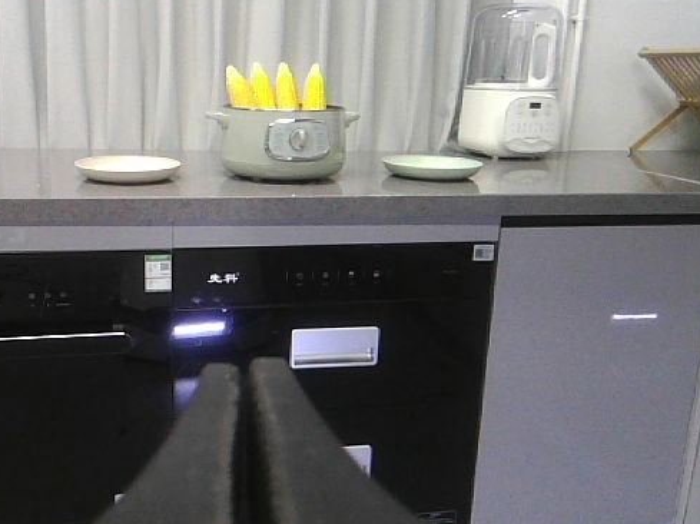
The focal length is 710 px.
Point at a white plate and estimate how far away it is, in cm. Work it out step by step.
Pixel: (103, 168)
Edges: (79, 168), (178, 168)
Apparent span = 178 - 79 = 99 px
Real span ~ 17.5 cm
Depth = focal length * real span / apparent span = 710 * 17.5 / 99 = 125.5 cm
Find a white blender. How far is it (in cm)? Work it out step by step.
Pixel: (510, 109)
Edges: (509, 156), (511, 5)
Apparent span = sqrt((511 - 509)**2 + (156 - 5)**2) = 151 px
Real span ~ 36.3 cm
Depth = focal length * real span / apparent span = 710 * 36.3 / 151 = 170.7 cm
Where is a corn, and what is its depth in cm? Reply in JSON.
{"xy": [288, 95], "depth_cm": 143.5}
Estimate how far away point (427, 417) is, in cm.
134.9
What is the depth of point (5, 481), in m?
1.224
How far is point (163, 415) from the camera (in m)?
1.251
